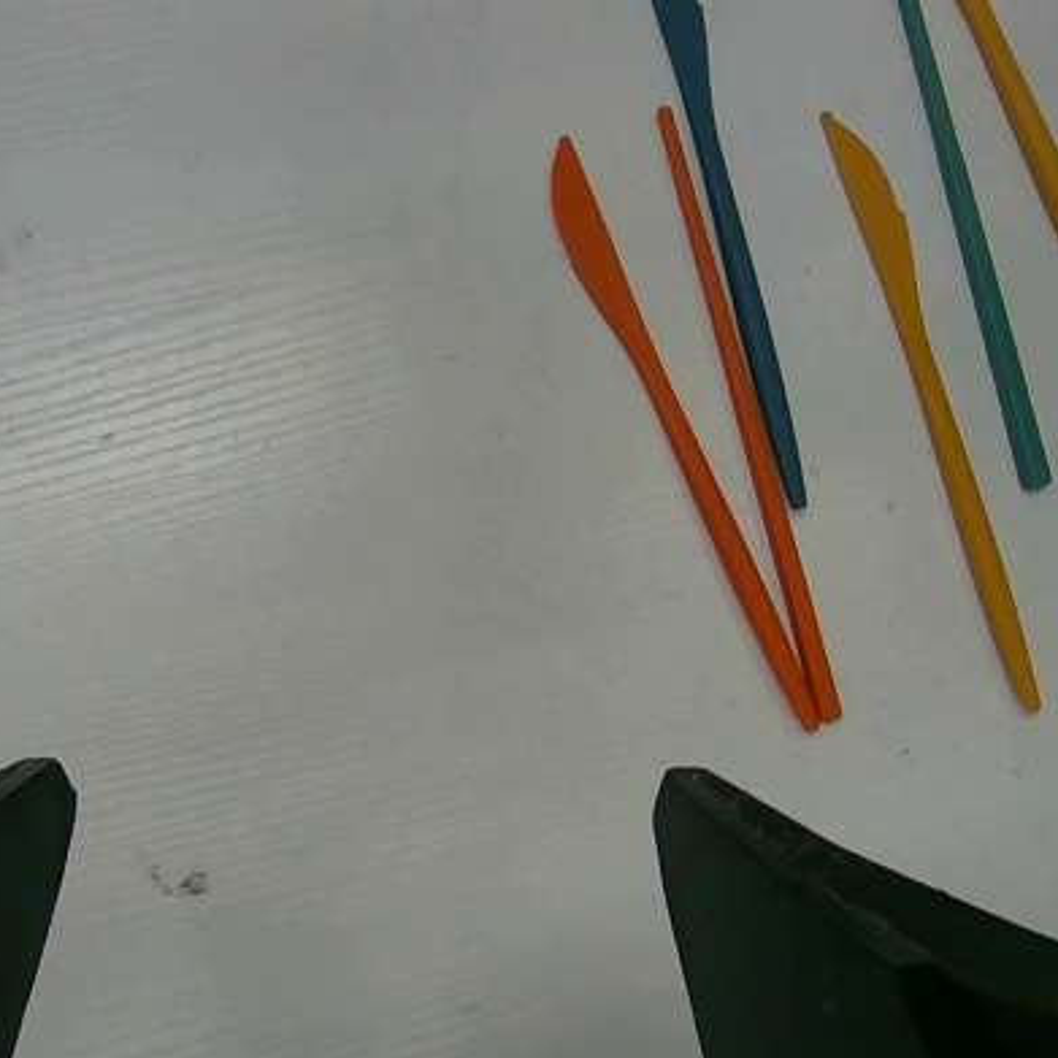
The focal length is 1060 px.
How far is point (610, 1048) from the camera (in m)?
0.303
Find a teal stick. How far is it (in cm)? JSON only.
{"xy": [972, 242], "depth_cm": 30.9}
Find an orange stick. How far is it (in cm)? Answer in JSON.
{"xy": [756, 445], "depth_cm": 30.6}
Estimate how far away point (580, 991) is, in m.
0.303
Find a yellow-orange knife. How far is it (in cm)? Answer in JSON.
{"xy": [878, 209], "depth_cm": 31.0}
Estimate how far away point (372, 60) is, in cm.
30.4
